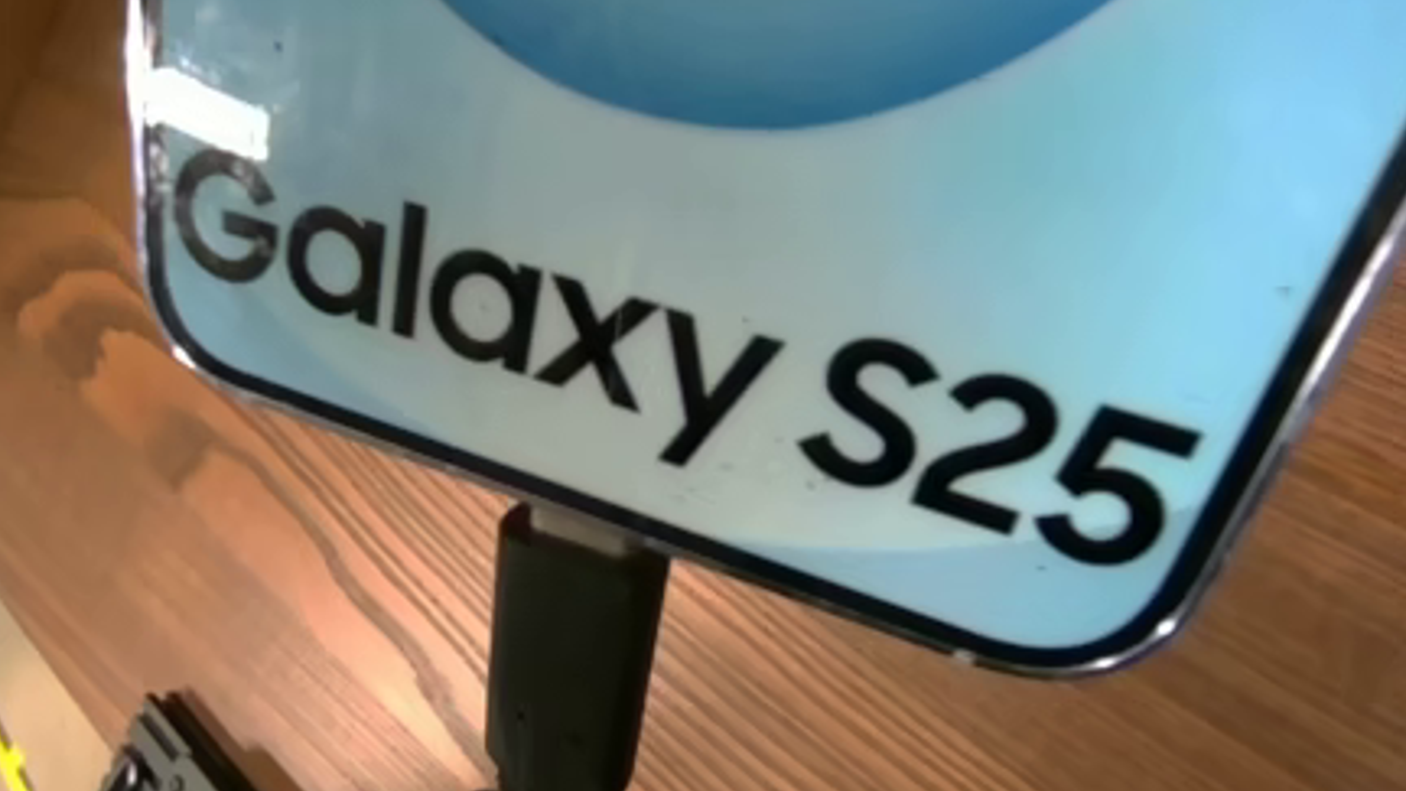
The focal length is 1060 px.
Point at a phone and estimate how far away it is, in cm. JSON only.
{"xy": [815, 213], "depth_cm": 5.3}
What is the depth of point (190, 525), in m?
0.576
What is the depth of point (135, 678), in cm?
58.5
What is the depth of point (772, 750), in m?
0.381
